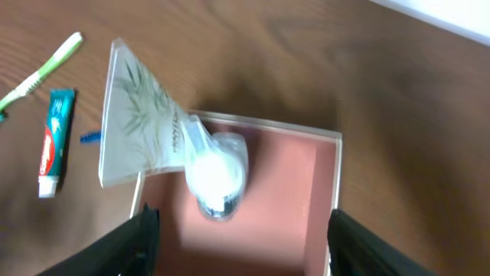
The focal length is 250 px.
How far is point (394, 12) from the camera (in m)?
0.362
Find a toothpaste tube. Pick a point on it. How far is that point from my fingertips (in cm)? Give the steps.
Where the fingertips would meet: pixel (242, 228), depth ≈ 9.5 cm
Toothpaste tube: pixel (62, 95), depth ≈ 34.3 cm
Ahead = object depth - fingertip depth = 34.3 - 9.5 = 24.8 cm
Right of the fingertips ≈ -25.1 cm
Down from the fingertips ≈ -9.2 cm
Total distance = √(ahead² + right² + down²) = √(24.8² + (-25.1)² + (-9.2)²) = 36.5 cm
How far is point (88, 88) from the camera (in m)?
0.354
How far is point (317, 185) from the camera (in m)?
0.312
